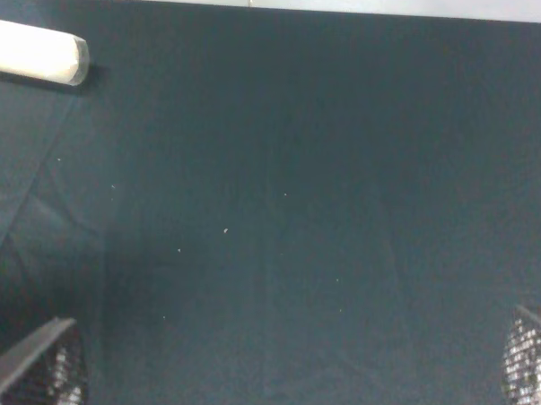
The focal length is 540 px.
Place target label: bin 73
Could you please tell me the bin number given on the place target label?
The bin number given is 73.
Give the depth of the spot at pixel (391, 305) relative to the camera.
40.5cm
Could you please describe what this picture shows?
A dark cloth-covered surface with a few tiny pale specks is seen from above, with a whitish cylindrical object at the upper left and textured gripper fingers at the lower corners.
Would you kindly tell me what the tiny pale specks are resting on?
On the dark cloth.
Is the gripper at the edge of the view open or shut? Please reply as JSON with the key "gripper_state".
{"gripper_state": "open"}
